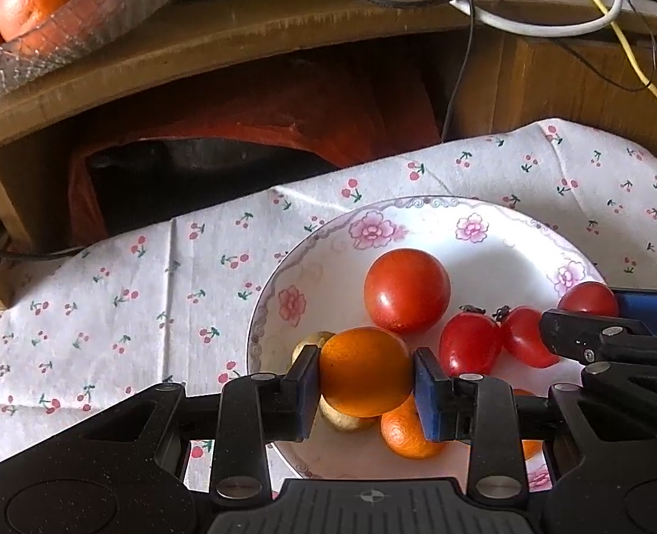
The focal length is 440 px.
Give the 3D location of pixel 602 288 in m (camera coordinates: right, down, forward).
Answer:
(0.111, 0.010, 0.154)

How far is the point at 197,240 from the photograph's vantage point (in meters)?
0.297

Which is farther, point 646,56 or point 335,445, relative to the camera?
point 646,56

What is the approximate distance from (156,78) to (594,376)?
25.0 centimetres

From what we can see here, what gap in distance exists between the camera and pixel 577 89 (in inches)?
11.39

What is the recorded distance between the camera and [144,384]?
229mm

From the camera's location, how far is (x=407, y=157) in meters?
0.301

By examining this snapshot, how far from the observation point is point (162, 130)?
0.323 m

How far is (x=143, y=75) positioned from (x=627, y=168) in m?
0.345

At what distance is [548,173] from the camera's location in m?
0.285

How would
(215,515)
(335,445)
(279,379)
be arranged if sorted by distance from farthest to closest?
(335,445), (279,379), (215,515)

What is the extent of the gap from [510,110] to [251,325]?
256mm

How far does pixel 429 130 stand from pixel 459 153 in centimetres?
13.4

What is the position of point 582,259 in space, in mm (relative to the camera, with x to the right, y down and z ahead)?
(135, -3, 207)

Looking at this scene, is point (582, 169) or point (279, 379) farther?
point (582, 169)

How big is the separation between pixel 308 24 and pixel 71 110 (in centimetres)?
15.0

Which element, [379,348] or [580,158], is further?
[580,158]

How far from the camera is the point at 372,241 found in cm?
25.3

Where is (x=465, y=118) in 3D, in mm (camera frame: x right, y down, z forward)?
(133, -147, 401)

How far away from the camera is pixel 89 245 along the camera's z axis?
1.083 ft

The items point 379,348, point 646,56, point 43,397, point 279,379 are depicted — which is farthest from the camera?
point 646,56

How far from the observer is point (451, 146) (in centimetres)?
29.7

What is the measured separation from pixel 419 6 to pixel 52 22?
0.684 ft
